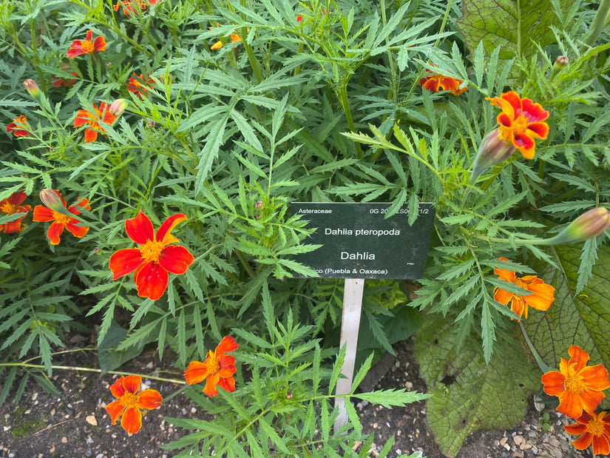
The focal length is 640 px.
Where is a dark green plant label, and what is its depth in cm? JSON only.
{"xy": [366, 240], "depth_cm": 40.4}
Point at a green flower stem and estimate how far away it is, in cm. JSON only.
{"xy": [534, 351], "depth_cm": 44.0}
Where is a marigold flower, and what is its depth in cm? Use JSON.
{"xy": [151, 255], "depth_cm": 37.2}
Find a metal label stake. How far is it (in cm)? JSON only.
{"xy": [349, 342], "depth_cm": 45.4}
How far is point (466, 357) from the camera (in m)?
0.516
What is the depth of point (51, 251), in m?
0.567
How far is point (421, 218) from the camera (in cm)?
39.4
